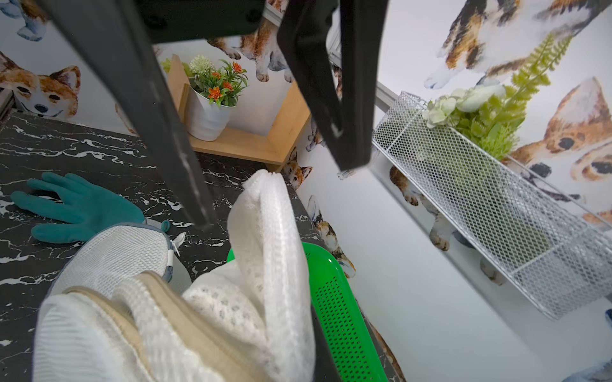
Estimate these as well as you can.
Distance from camera to the point at (116,139): does it exceed 27 cm? Answer yes or no. Yes.
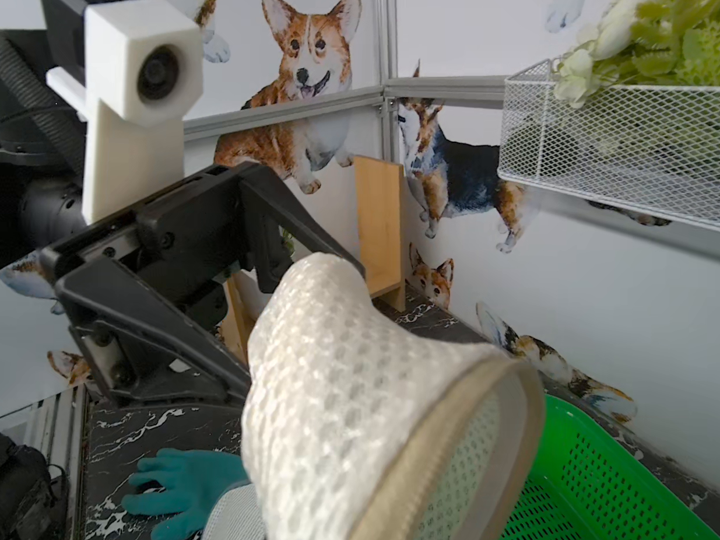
Distance from camera to the point at (38,484): does it exceed 23 cm? Answer yes or no. Yes.
